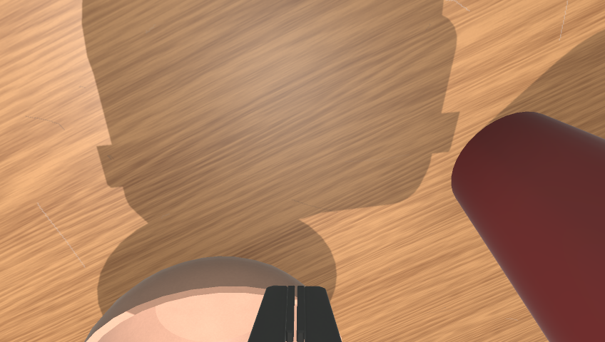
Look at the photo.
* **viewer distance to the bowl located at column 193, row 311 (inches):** 6.9
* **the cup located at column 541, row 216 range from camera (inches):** 4.5
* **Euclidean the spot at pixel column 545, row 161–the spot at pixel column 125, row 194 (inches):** 5.7
